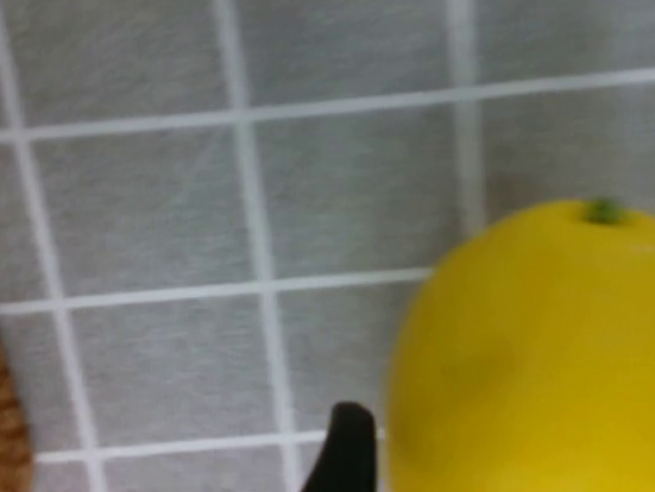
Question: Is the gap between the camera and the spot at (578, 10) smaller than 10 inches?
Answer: Yes

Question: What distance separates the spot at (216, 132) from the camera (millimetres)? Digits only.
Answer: 148

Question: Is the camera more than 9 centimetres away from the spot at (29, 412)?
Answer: Yes

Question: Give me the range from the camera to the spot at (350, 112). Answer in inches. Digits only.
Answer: 5.8

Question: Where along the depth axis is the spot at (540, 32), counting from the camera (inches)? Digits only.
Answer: 5.6

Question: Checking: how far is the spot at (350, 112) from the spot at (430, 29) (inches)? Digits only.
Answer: 0.9

